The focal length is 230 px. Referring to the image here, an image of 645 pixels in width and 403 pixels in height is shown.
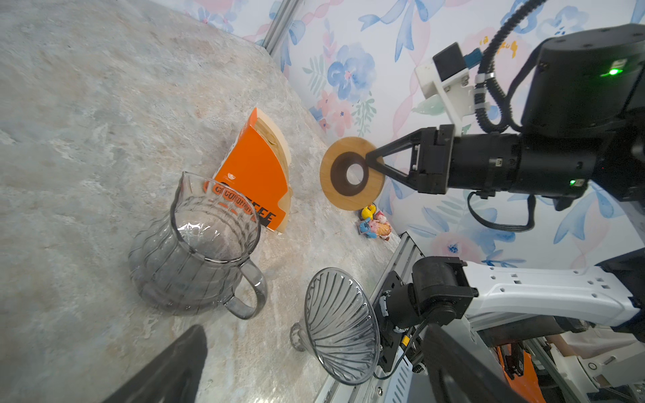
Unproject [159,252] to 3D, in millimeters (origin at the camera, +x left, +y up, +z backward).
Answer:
(133, -36, -190)

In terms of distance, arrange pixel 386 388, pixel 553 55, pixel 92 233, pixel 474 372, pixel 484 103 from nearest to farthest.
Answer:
pixel 474 372 → pixel 553 55 → pixel 92 233 → pixel 484 103 → pixel 386 388

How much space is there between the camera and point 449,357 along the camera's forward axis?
0.075m

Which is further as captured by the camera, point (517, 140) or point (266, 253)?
point (266, 253)

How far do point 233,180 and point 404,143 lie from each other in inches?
8.77

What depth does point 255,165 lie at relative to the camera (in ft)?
0.940

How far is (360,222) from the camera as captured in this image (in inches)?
21.55

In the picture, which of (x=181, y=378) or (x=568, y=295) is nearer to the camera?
(x=181, y=378)

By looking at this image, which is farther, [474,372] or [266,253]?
[266,253]

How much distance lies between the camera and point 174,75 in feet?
1.304

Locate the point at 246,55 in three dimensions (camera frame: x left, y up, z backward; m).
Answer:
(0.195, 0.386, -0.620)

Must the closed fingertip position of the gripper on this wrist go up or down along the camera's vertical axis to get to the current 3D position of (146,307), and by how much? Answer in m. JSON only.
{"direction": "down", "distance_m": 0.038}

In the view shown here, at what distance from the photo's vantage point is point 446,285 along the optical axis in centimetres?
33.3

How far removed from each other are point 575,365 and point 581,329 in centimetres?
62.1

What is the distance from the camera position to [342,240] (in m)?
0.464

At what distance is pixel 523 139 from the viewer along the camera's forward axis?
21.5 centimetres

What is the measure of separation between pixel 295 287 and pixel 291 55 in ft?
2.367

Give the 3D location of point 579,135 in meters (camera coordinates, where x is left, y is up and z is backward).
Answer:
(-0.212, 0.054, -0.183)

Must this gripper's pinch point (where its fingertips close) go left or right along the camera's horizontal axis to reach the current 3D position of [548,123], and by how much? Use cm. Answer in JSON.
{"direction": "right", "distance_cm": 19.1}

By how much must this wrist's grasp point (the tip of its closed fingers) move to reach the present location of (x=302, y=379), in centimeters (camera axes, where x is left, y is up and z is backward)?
(1.7, -14.3, -17.6)

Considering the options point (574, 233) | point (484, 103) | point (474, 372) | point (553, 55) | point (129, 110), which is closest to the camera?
point (474, 372)

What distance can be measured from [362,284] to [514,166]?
0.297m

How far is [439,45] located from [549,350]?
1217 mm

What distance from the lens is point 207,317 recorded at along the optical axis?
0.240 m

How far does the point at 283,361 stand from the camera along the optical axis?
0.876 ft

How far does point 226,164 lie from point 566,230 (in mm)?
717

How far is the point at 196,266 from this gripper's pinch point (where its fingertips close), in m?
0.132
